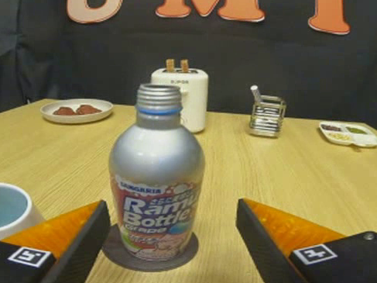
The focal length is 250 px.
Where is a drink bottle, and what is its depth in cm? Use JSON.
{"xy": [156, 184], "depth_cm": 15.2}
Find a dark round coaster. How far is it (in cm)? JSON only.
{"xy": [120, 255], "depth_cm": 20.0}
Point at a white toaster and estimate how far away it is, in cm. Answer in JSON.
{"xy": [189, 97], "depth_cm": 56.0}
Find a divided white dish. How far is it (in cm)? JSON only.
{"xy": [349, 133], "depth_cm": 49.5}
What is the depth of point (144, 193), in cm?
15.6
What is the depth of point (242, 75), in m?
0.771
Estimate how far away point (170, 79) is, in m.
0.558
